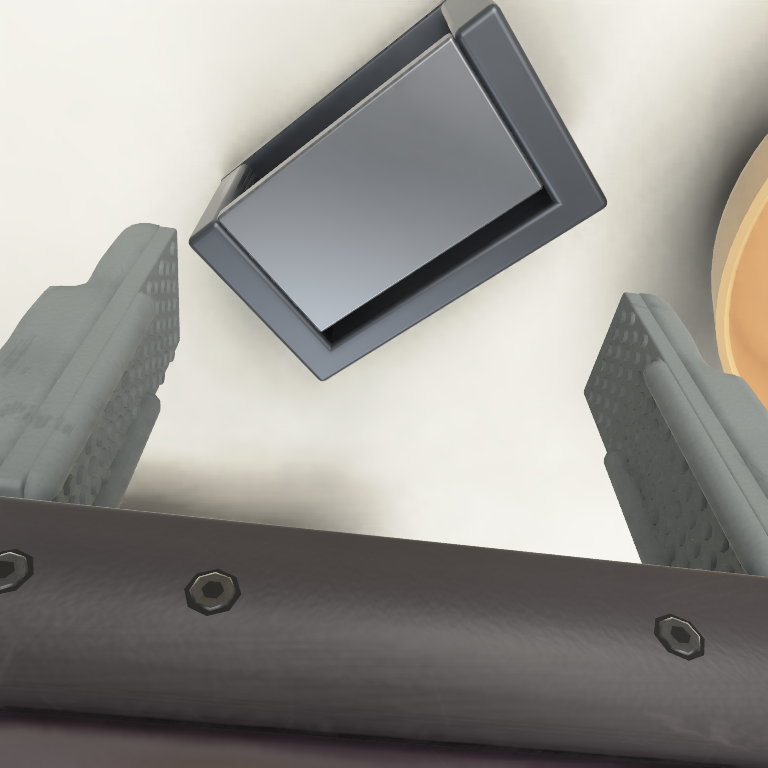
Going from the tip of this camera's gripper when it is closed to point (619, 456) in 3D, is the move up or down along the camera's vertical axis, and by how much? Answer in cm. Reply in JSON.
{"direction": "down", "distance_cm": 3.0}

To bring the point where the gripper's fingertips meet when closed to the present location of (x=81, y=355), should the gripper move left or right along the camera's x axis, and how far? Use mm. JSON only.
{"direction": "left", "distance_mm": 47}

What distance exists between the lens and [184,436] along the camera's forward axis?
0.989ft

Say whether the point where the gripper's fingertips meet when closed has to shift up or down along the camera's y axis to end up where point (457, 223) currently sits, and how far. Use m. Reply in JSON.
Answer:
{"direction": "up", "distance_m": 0.028}

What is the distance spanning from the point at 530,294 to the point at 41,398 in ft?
0.66

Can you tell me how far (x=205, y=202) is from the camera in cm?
23.9

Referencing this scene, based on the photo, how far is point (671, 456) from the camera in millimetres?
119

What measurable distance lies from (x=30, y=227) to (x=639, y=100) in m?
0.21

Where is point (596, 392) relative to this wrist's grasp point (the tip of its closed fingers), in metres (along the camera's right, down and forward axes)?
(0.046, 0.017, 0.004)

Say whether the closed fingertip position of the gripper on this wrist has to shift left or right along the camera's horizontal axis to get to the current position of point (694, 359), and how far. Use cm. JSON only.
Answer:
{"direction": "right", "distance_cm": 5.5}

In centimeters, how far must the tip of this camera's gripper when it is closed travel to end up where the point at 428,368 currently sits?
12.9

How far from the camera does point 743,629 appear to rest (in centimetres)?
6.6

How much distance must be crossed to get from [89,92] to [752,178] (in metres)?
0.20

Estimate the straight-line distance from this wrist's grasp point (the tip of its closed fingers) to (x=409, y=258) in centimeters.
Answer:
4.4

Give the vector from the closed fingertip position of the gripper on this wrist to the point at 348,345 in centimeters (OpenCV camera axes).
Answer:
(-1.4, 0.3, 5.6)

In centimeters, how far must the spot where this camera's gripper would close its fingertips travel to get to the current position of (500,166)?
5.5

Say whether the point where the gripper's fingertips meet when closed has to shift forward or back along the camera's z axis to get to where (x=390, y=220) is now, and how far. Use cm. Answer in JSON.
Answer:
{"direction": "forward", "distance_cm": 3.2}

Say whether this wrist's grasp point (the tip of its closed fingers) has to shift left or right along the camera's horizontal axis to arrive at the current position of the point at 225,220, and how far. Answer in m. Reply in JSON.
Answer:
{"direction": "left", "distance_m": 0.046}

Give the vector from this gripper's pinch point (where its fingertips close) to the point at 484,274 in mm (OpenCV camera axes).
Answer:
(26, -16, 42)

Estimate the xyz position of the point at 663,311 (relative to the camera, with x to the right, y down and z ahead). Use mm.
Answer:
(58, -15, 142)
